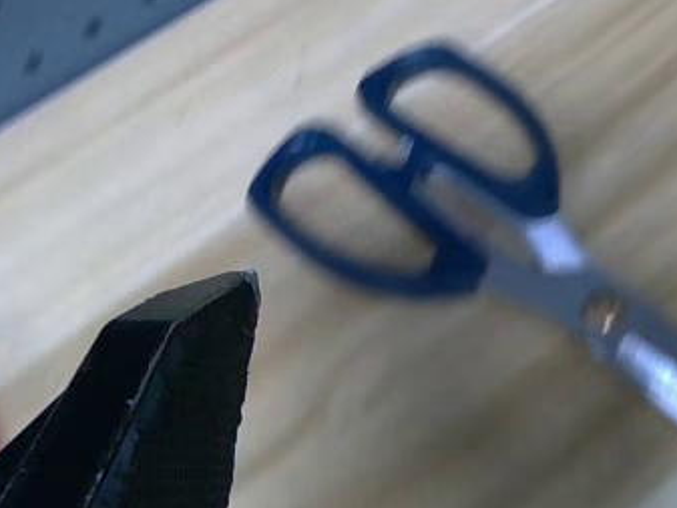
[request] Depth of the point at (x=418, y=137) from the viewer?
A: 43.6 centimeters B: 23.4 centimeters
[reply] B: 23.4 centimeters
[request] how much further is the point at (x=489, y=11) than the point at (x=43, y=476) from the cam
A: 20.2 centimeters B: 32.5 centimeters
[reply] A: 20.2 centimeters
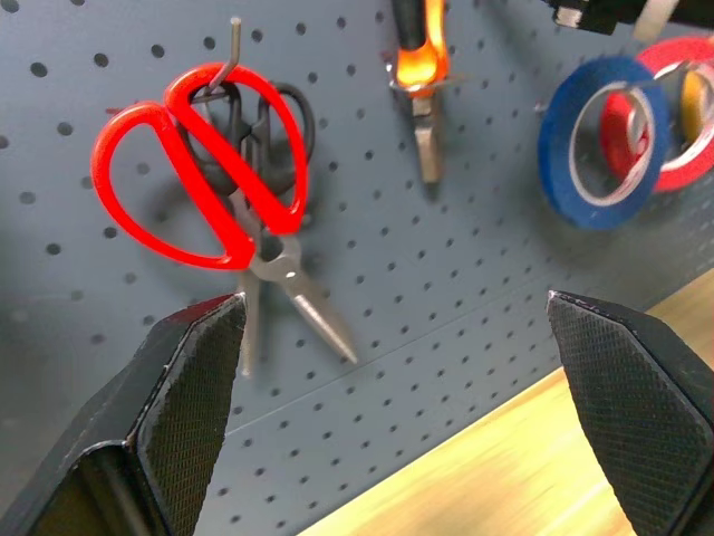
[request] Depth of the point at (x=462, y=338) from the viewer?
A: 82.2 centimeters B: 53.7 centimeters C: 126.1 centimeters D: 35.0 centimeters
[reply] D: 35.0 centimeters
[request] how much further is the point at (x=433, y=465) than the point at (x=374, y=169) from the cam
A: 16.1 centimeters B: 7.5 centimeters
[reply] B: 7.5 centimeters
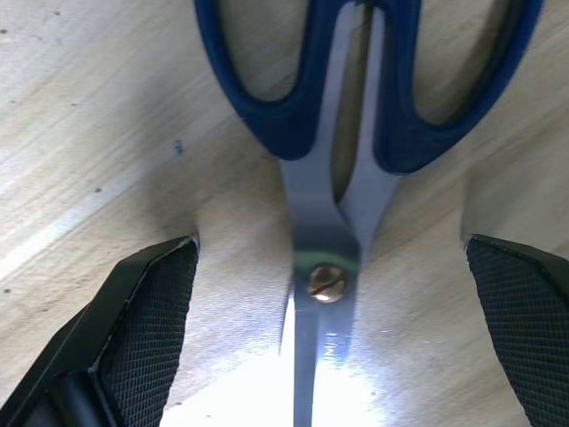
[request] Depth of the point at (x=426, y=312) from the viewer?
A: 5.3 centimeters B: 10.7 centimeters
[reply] B: 10.7 centimeters
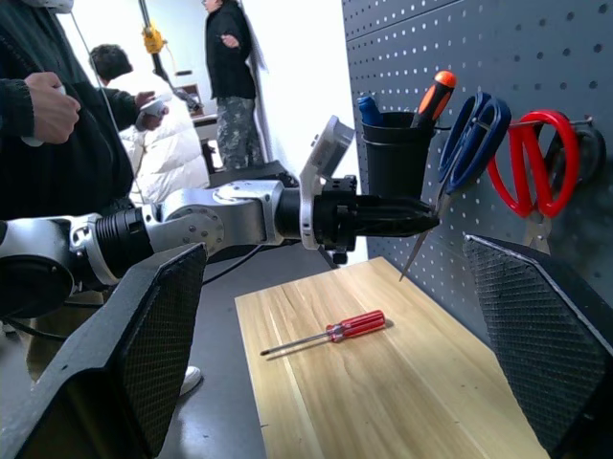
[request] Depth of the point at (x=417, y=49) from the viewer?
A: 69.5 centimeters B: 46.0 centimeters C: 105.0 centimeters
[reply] B: 46.0 centimeters
